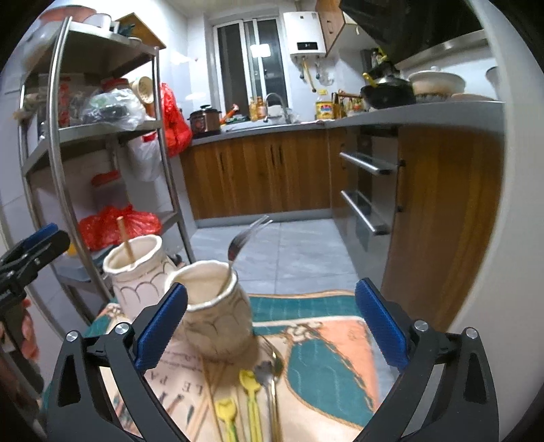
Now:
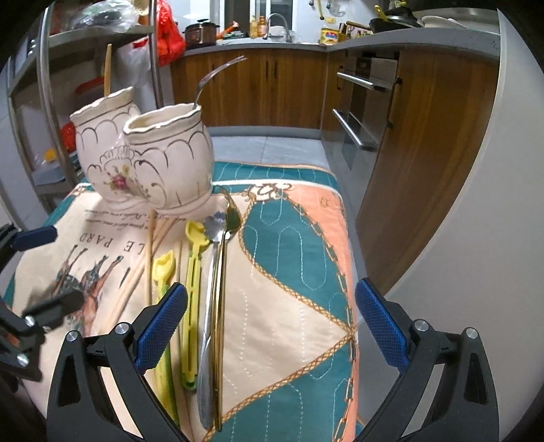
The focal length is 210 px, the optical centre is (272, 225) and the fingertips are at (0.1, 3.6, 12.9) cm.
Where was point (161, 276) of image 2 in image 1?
[226, 416]
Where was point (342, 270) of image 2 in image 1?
[370, 393]
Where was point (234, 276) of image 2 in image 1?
[286, 411]
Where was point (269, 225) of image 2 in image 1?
[308, 365]
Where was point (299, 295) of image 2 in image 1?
[338, 418]
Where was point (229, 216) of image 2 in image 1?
[275, 366]
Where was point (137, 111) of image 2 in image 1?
[170, 265]
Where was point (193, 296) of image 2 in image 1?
[258, 431]
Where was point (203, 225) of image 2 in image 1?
[253, 372]
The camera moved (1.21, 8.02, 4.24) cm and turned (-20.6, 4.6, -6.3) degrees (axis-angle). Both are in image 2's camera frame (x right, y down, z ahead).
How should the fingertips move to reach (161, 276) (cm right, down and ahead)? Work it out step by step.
Match in image 1: (226, 416)
Lens distortion: too large to triangulate
Estimated depth ≈ 14.2 cm
Right of the camera ≈ -8.6 cm
Down from the camera ≈ 4.0 cm
From the fingertips = (right, down, depth) − fingertips = (-8.6, 4.0, 14.2) − (0.1, 3.6, 12.9) = (-8.7, 0.4, 1.3) cm
Between the fingers? no
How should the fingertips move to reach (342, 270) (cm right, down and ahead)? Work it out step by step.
Match in image 1: (370, 393)
Lens distortion: too large to triangulate
Estimated depth ≈ 16.1 cm
Right of the camera ≈ 5.6 cm
Down from the camera ≈ 3.6 cm
From the fingertips = (right, down, depth) − fingertips = (5.6, 3.6, 16.1) − (0.1, 3.6, 12.9) = (5.5, 0.0, 3.2) cm
Between the fingers? no
